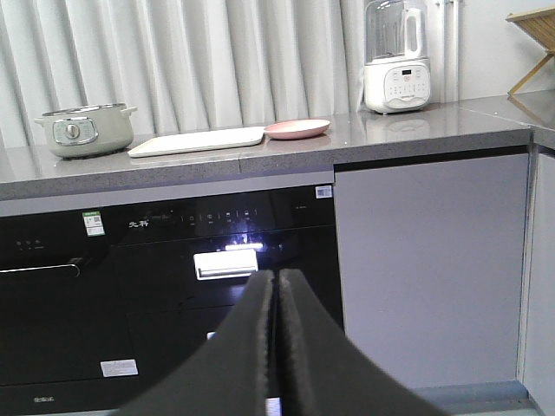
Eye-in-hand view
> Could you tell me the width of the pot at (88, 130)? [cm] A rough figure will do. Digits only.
14
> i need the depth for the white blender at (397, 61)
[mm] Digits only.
1392
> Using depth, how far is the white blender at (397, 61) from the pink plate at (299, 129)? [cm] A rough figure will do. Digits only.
41
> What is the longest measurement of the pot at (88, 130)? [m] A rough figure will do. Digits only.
0.25
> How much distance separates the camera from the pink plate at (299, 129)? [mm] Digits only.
1285
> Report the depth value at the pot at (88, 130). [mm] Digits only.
1231
